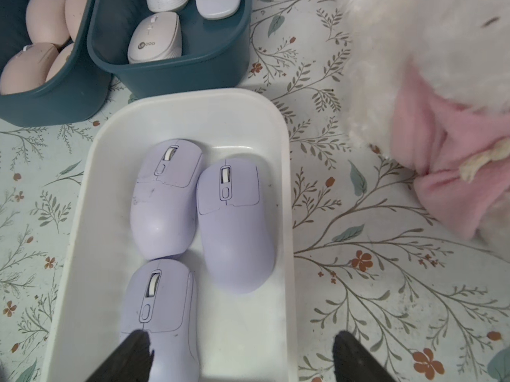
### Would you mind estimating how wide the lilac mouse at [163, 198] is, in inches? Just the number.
2.2

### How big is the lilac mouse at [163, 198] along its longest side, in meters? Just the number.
0.106

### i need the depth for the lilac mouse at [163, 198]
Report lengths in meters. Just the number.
0.221

